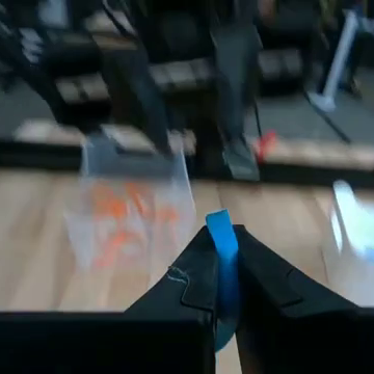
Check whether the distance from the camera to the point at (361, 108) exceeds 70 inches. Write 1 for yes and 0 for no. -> 1
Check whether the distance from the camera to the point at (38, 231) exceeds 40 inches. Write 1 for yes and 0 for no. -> 0
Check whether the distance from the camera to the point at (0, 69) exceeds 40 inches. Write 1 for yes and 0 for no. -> 0
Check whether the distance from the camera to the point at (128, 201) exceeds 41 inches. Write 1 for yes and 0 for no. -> 0
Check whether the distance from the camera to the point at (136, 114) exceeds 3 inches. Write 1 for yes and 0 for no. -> 1
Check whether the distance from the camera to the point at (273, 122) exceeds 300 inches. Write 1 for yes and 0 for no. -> 0
